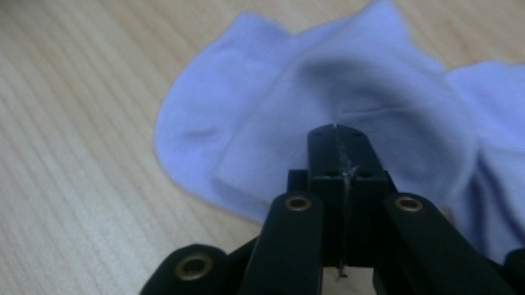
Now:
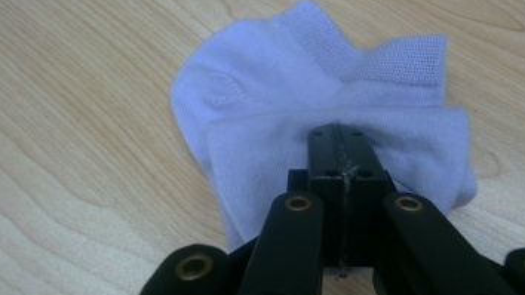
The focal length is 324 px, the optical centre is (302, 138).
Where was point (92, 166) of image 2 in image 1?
hidden
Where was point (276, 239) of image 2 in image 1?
on the gripper
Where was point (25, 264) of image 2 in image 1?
hidden
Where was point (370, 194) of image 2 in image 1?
on the gripper
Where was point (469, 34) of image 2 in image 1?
out of view
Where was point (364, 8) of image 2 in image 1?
out of view
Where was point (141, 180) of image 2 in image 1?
hidden
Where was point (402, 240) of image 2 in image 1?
on the gripper
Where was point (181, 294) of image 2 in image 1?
on the gripper
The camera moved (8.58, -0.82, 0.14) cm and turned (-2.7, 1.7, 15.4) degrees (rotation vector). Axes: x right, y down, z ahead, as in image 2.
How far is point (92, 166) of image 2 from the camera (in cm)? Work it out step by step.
Match in image 1: hidden, so can't triangulate
Depth by eye ≈ 11.6 cm
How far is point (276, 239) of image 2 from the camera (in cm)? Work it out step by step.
Match in image 1: it moves with the camera, so can't triangulate
Depth by eye ≈ 5.9 cm
